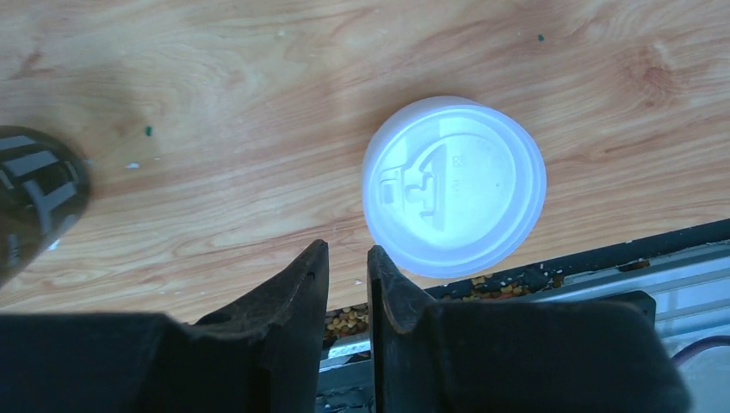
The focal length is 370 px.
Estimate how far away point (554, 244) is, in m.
0.262
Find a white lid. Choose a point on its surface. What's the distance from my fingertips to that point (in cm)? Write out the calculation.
Where the fingertips would meet: pixel (346, 249), depth ≈ 14.9 cm
White lid: pixel (454, 182), depth ≈ 19.5 cm
Forward = object depth - fingertip depth = 19.5 - 14.9 = 4.6 cm
Right of the fingertips ≈ 5.5 cm
Down from the fingertips ≈ -2.9 cm
Distance = √(forward² + right² + down²) = √(4.6² + 5.5² + (-2.9)²) = 7.7 cm
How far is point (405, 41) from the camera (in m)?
0.207
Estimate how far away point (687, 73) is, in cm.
22.2
